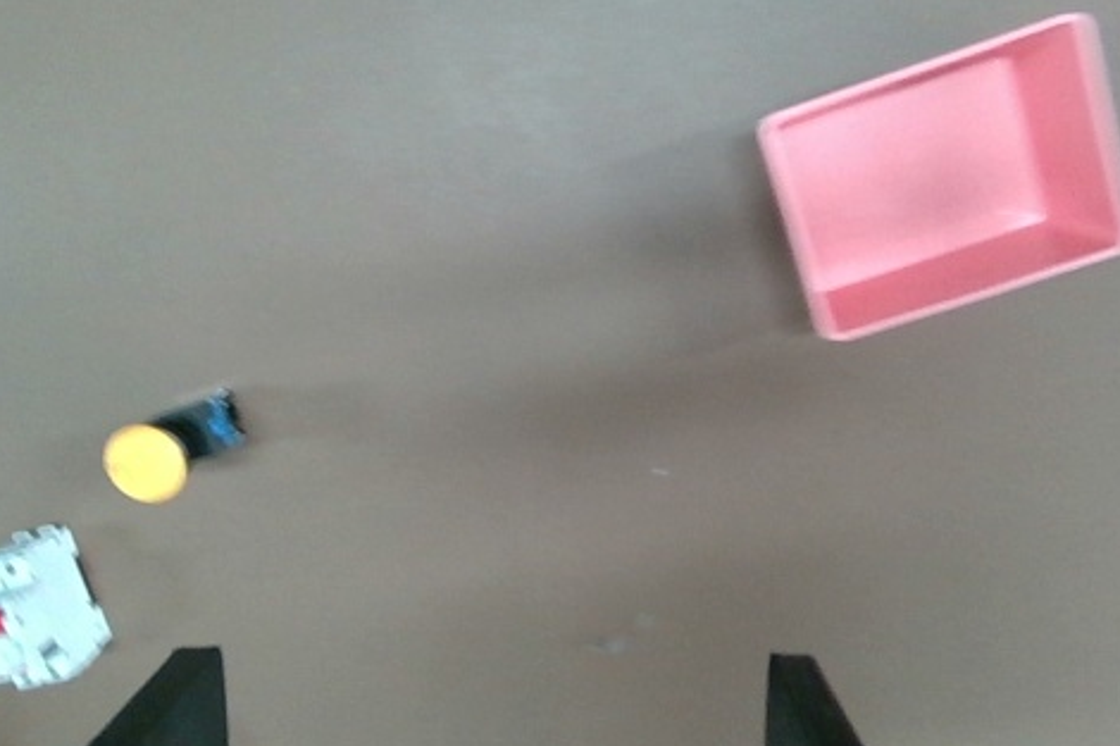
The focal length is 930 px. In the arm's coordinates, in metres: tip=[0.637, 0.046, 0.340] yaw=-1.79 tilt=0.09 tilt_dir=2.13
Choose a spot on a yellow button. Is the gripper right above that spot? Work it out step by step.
Yellow button: pixel (144, 458)
Going straight down, the gripper lands at: (581, 338)
Offset right in the image ≈ -0.211 m
Offset up in the image ≈ -0.046 m
Image right, in the arm's axes = (cos(yaw), sin(yaw)) = (cos(-1.79), sin(-1.79)) = (-0.217, -0.976)
Image up, in the arm's axes = (-sin(yaw), cos(yaw)) = (0.976, -0.217)
Move = offset right × image right + offset up × image up = -0.211 × (-0.217, -0.976) + (-0.046) × (0.976, -0.217) = (0.001, 0.216) m
Target = tip + move = (0.637, 0.046) + (0.001, 0.216) = (0.638, 0.262) m
Length of the move = √(0.001² + 0.216²) = 0.216 m
Lined up (within 0.02 m)? 0.216 ≥ 0.02, so no
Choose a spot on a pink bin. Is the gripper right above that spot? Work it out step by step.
Pink bin: pixel (949, 182)
Going straight down, the gripper lands at: (581, 338)
Offset right in the image ≈ 0.191 m
Offset up in the image ≈ 0.081 m
Image right, in the arm's axes = (cos(yaw), sin(yaw)) = (cos(-1.79), sin(-1.79)) = (-0.217, -0.976)
Image up, in the arm's axes = (-sin(yaw), cos(yaw)) = (0.976, -0.217)
Move = offset right × image right + offset up × image up = 0.191 × (-0.217, -0.976) + 0.081 × (0.976, -0.217) = (0.038, -0.204) m
Target = tip + move = (0.637, 0.046) + (0.038, -0.204) = (0.675, -0.158) m
Length of the move = √(0.038² + (-0.204)²) = 0.208 m
Lined up (within 0.02 m)? 0.208 ≥ 0.02, so no
